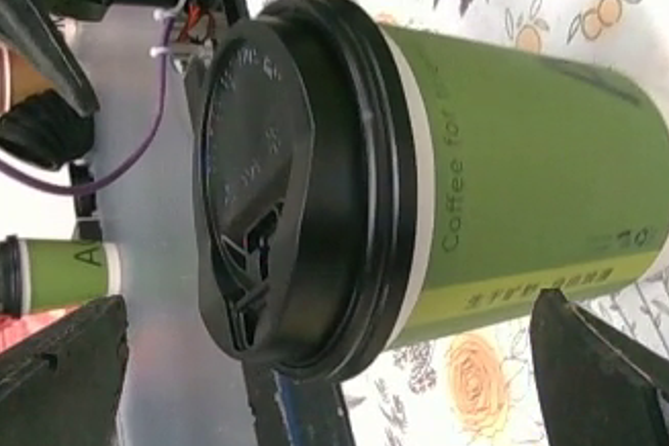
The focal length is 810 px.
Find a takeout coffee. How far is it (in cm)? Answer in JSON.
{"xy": [402, 183], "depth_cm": 15.1}
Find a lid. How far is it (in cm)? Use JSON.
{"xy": [305, 197], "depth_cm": 14.9}
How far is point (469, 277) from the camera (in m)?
0.169
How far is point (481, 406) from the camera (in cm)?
30.4
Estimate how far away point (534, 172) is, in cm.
17.4
